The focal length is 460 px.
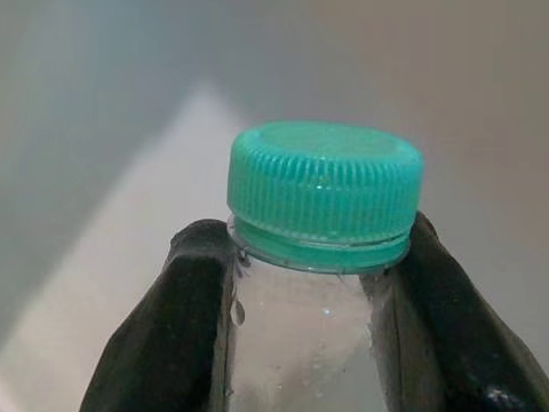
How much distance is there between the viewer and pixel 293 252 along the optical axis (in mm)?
68

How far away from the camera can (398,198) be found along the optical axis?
0.225 ft

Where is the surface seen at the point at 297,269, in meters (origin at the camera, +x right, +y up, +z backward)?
(0.003, -0.010, -0.070)

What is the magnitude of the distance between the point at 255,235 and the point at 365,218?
0.017m

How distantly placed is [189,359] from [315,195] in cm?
2.8

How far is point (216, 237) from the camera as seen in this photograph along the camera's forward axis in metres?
0.079

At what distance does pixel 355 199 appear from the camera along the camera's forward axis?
65 millimetres

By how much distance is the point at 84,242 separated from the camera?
17.2cm

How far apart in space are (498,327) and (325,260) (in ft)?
0.084

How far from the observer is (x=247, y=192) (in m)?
0.070

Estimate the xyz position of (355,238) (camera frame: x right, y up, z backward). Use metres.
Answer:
(0.012, -0.005, -0.068)

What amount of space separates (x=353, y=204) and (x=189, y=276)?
0.027 metres

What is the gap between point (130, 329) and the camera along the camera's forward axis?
0.206ft

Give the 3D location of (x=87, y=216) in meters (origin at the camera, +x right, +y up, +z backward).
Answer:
(-0.070, -0.004, -0.168)

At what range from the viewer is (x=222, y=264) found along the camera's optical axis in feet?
0.237

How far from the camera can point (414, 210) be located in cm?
7.5

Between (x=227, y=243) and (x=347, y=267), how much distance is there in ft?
0.070

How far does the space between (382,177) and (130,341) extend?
4.2cm
